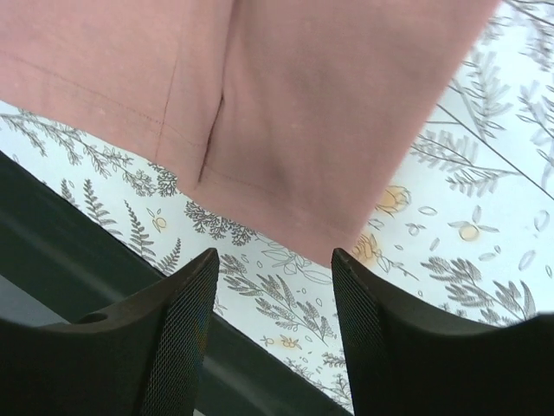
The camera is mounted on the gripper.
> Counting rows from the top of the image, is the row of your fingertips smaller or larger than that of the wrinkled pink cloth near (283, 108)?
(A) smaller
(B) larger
(B) larger
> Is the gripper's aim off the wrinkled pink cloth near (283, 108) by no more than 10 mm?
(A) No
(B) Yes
(A) No
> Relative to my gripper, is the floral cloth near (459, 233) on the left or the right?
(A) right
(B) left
(A) right
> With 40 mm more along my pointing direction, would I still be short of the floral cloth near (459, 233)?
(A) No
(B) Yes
(A) No
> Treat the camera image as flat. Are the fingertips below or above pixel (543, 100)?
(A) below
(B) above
(A) below
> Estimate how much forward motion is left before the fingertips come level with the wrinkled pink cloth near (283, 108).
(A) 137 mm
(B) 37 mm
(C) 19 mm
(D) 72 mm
(D) 72 mm
